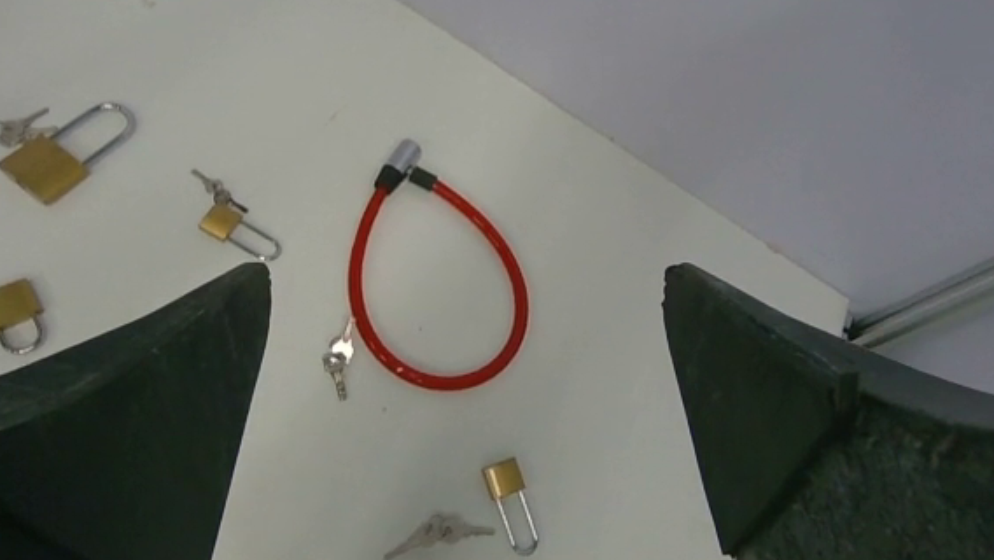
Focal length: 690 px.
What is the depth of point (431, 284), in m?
0.65
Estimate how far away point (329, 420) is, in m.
0.56
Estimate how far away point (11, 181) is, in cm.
59.2
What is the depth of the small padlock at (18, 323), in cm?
54.8
